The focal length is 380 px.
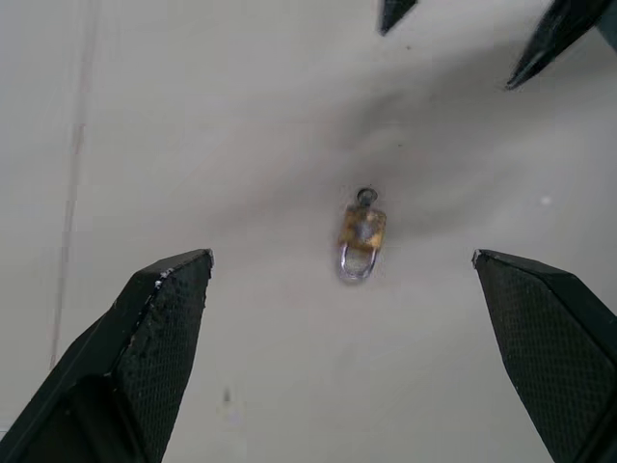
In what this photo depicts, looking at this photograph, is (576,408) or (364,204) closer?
(576,408)

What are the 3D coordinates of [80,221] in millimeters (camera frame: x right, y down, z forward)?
(-136, -7, 225)

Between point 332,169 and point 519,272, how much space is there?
0.504 ft

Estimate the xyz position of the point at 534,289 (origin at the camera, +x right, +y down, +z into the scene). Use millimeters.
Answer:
(46, 11, 76)

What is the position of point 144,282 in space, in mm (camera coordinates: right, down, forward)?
(-32, 9, 73)

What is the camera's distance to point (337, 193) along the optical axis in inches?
8.60

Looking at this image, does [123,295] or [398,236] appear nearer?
[123,295]

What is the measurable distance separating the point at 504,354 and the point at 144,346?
0.254 ft

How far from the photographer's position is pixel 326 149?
231mm

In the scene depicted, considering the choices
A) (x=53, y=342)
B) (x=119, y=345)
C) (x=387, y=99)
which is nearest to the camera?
(x=119, y=345)

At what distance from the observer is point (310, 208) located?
215 millimetres

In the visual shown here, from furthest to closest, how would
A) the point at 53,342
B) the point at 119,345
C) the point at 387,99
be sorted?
the point at 387,99
the point at 53,342
the point at 119,345

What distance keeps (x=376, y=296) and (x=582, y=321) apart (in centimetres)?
13.0

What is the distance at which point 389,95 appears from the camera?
0.796ft

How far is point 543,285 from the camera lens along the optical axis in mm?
73

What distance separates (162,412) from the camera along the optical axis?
7.0 centimetres

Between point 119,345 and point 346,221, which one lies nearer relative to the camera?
point 119,345

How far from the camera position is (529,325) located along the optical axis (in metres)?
0.077

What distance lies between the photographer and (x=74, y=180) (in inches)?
9.29

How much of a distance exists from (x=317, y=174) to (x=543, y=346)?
167 mm

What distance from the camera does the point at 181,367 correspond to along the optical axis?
0.079 meters

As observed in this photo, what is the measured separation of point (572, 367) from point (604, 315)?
1.1cm

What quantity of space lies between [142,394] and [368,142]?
0.647 feet
